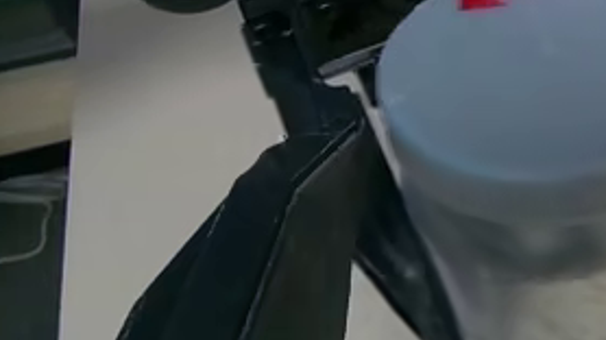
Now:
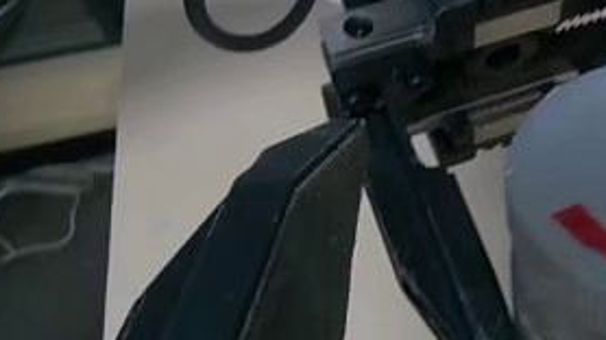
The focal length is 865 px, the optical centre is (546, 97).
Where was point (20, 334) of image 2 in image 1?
out of view
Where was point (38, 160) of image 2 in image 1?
[9, 170]
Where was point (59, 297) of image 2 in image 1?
[34, 306]
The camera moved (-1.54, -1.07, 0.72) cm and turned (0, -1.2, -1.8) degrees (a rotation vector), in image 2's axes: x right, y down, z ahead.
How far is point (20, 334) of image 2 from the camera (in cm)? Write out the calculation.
Same point in image 1: out of view, so can't triangulate
Depth by eye ≈ 115.0 cm
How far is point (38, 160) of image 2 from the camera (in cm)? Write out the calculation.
Same point in image 1: (9, 170)
Lens distortion: small
With the camera's turn undone = (9, 170) rotated by (0, 1.2, 1.8) degrees = (32, 153)
Shift in y = 153 - 160 = -7 px, too small to triangulate
Depth by eye ≈ 137.7 cm
